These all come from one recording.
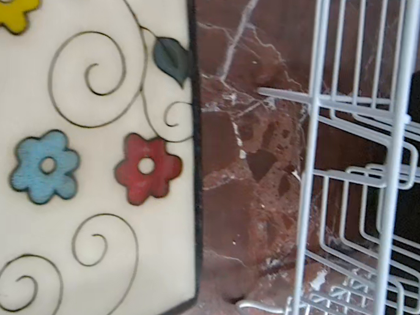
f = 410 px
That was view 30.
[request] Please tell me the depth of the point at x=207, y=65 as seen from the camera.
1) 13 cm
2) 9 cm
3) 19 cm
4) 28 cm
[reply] 4
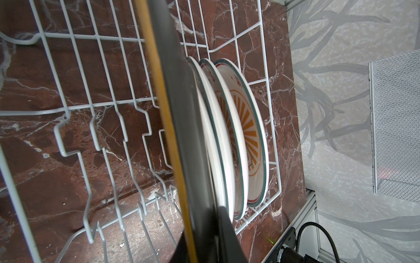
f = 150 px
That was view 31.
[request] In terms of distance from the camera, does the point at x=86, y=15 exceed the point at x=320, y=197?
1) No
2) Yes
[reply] 1
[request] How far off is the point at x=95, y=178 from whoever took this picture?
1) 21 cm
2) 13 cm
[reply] 1
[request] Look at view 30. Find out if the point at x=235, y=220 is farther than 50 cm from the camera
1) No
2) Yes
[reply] 1
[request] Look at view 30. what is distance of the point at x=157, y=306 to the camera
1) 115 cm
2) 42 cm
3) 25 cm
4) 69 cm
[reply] 3
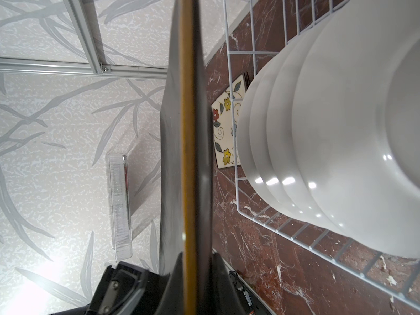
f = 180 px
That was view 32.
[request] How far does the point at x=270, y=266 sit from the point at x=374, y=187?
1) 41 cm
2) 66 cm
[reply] 1
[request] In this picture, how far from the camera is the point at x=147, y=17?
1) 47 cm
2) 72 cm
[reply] 1
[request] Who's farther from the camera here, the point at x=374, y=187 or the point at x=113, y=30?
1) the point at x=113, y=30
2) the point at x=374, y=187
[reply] 1
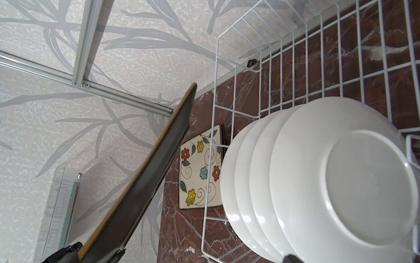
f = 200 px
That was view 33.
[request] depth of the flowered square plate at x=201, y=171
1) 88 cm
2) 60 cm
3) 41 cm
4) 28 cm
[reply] 2
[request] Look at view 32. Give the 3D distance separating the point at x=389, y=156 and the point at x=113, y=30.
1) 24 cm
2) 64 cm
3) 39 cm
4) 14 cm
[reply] 2
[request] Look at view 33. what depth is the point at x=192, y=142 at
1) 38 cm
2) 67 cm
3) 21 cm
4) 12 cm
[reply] 2
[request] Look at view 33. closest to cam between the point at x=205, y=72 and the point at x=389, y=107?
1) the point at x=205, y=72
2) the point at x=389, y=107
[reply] 2
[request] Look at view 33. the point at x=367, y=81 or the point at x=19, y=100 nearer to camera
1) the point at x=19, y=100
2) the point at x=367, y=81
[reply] 2
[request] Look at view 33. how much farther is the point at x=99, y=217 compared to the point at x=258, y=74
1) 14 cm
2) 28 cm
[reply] 1
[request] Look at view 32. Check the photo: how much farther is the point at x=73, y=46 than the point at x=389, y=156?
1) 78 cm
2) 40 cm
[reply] 2
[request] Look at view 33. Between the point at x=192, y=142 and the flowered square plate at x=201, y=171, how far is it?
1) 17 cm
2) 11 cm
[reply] 2
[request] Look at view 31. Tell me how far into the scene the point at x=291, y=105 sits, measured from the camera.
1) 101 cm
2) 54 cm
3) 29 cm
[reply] 2
